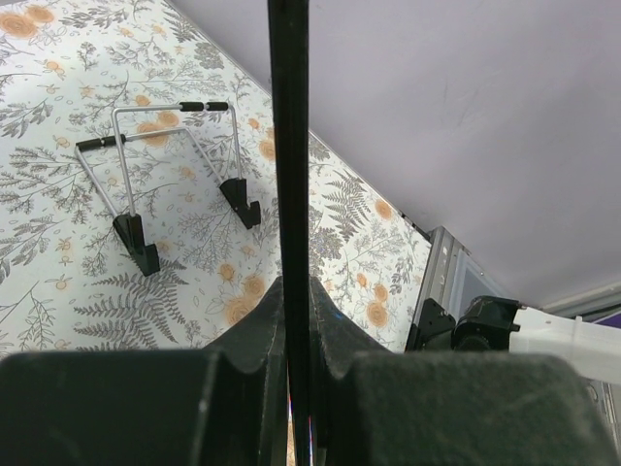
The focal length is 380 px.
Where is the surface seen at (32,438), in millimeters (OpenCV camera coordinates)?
(-22, 16, 30)

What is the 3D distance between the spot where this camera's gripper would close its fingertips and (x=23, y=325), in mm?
309

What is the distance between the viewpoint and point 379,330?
56.1 centimetres

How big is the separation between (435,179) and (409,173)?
47 millimetres

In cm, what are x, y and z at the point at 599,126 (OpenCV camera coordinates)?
(43.5, -16.1, 55.2)

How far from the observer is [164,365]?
34 millimetres

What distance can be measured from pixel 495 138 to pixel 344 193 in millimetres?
262

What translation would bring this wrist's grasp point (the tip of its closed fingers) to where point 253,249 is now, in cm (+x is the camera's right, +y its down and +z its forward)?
(-6.3, -0.2, 35.4)

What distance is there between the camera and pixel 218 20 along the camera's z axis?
673mm

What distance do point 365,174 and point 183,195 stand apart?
15.51 inches

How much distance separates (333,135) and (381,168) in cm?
11.3

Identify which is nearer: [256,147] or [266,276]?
[266,276]

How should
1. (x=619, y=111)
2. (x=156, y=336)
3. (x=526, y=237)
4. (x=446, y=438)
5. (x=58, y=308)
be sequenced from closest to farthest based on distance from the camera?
(x=446, y=438) → (x=58, y=308) → (x=156, y=336) → (x=619, y=111) → (x=526, y=237)

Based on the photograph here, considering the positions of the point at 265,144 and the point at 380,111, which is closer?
the point at 265,144

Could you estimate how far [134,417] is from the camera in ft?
0.101

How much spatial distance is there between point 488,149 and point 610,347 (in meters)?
0.349

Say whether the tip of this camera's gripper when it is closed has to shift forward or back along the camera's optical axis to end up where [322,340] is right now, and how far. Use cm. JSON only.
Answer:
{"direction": "back", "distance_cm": 6.5}

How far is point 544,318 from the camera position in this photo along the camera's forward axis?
469mm

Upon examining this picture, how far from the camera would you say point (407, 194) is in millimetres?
756

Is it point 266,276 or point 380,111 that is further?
point 380,111

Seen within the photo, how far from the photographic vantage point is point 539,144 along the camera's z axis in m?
0.600

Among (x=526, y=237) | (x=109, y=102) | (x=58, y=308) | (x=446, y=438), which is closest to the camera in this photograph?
(x=446, y=438)

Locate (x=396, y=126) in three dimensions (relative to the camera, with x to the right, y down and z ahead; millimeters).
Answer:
(166, -195, 674)

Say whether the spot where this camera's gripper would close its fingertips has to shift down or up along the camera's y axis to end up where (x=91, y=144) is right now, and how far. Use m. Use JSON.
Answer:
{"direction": "up", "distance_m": 0.125}

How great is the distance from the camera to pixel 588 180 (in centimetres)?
60.6

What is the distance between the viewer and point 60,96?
1.483 feet

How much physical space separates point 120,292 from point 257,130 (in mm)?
344
